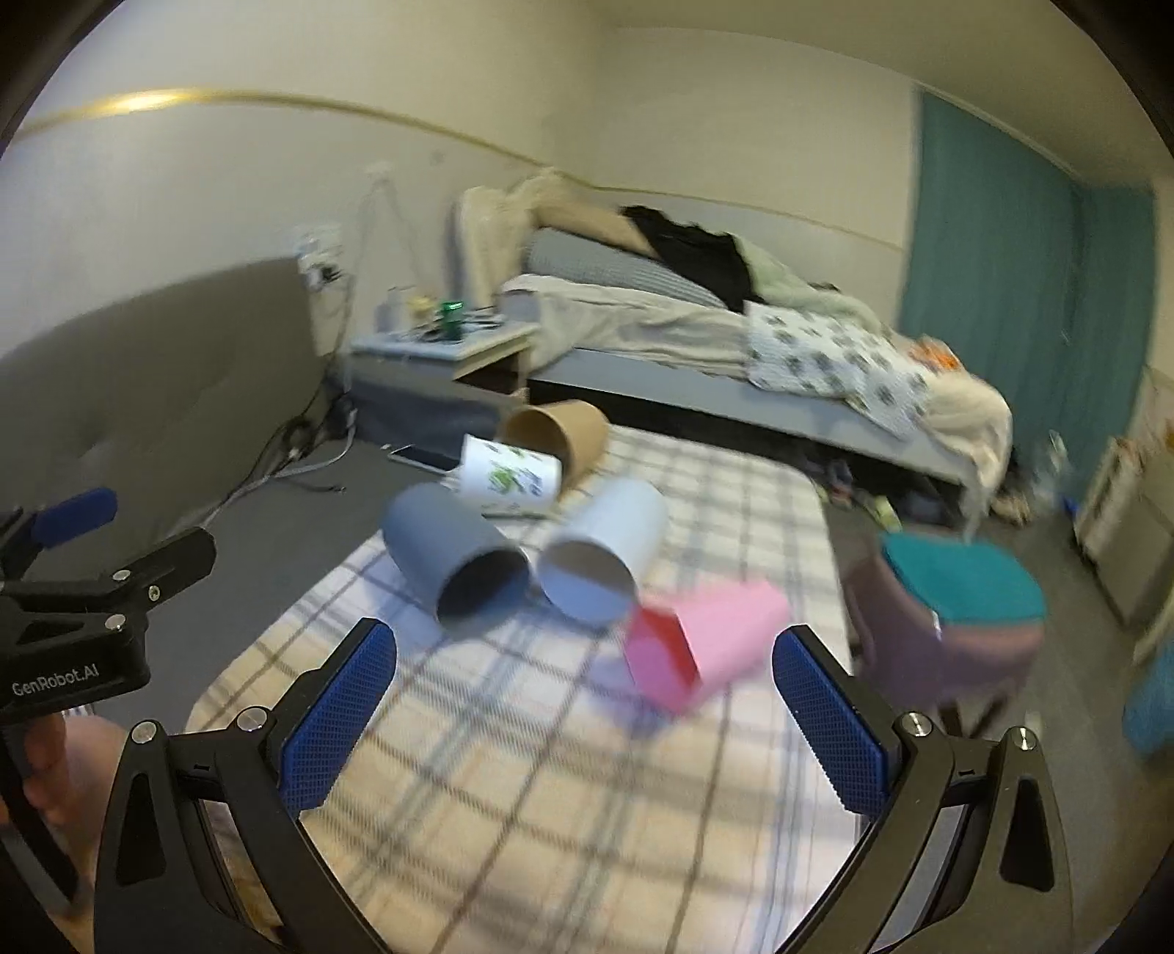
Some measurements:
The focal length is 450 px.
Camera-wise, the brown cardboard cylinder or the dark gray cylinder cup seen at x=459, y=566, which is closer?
the dark gray cylinder cup
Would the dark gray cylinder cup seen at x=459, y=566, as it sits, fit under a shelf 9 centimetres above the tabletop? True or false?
true
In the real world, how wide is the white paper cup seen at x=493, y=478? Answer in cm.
5.9 centimetres
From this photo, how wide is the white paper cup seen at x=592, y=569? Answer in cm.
5.9 centimetres
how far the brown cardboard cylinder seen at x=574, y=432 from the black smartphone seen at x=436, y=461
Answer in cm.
56.3 centimetres
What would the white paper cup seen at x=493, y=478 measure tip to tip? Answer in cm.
8.6 centimetres
